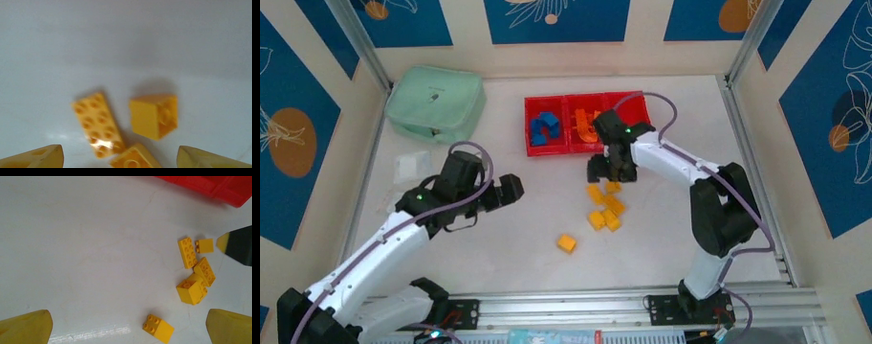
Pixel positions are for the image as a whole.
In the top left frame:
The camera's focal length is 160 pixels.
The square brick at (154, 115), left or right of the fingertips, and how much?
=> I'd say 2.7cm to the right.
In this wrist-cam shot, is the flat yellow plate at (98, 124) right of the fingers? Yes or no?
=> no
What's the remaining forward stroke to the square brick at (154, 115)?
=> That'd be 3.8cm.
